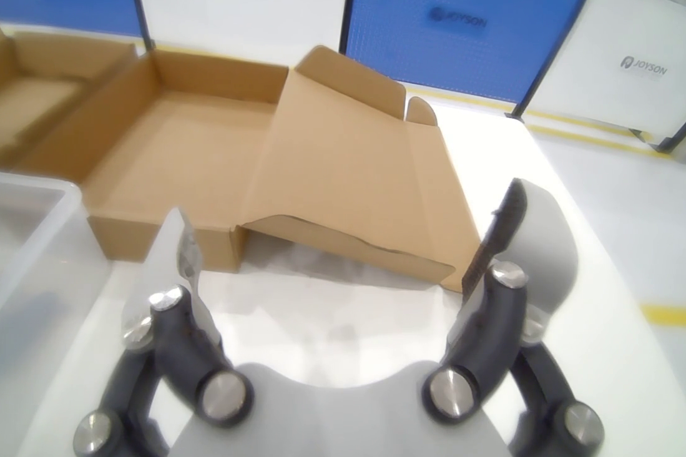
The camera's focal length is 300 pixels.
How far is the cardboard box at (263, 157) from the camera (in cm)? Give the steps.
Physical size ≈ 49.1 cm
Opposite edges: (43, 139), (455, 174)
Apparent size = sqrt((455 - 43)^2 + (174 - 139)^2) = 413 px
Distance from the camera = focal length * physical size / apparent size = 300 * 49.1 / 413 = 35.7 cm
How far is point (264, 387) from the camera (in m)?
0.061
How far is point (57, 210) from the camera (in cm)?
19.7
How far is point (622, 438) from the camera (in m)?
0.230
